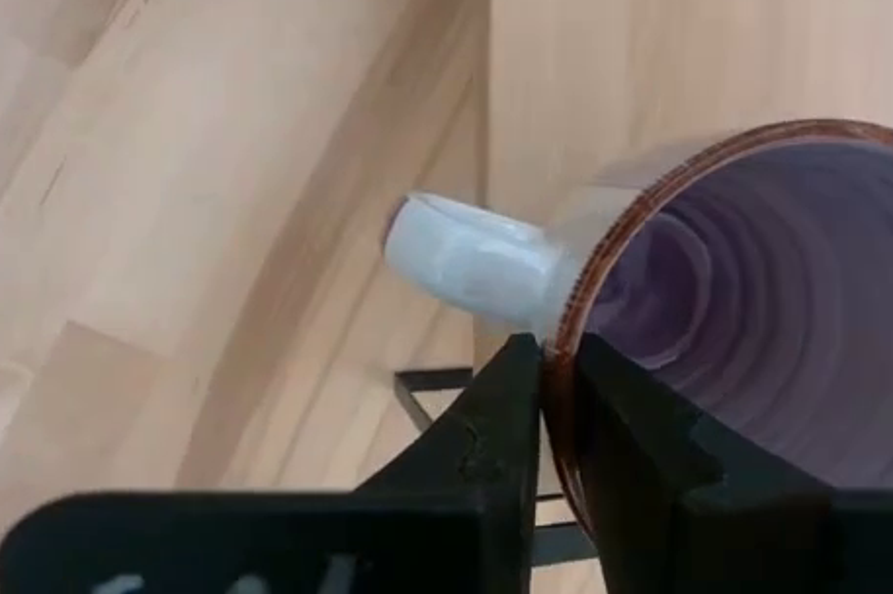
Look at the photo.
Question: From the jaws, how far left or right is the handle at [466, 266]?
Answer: Left by 17 mm.

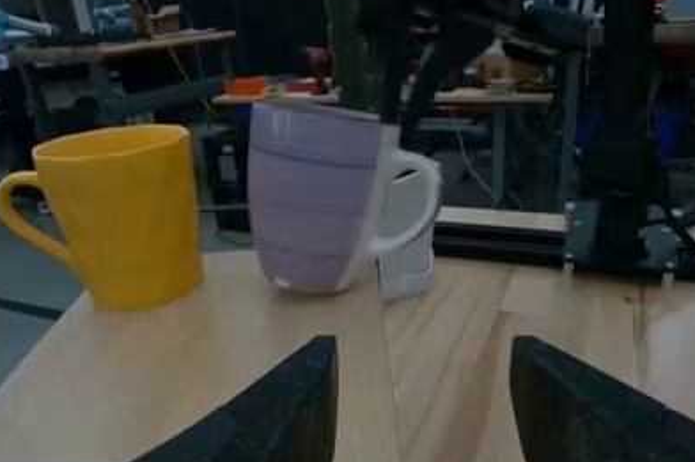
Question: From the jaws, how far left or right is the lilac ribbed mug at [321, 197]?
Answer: Left by 44 mm.

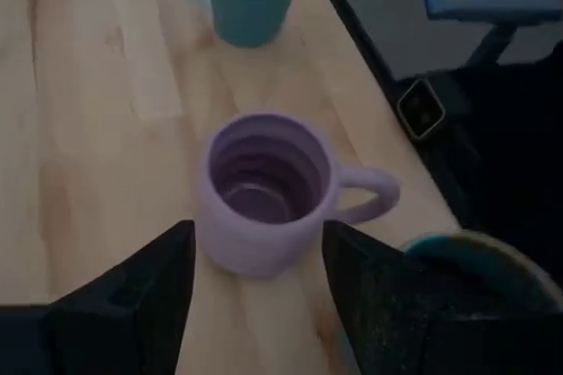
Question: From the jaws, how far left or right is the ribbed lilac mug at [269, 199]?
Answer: Right by 20 mm.

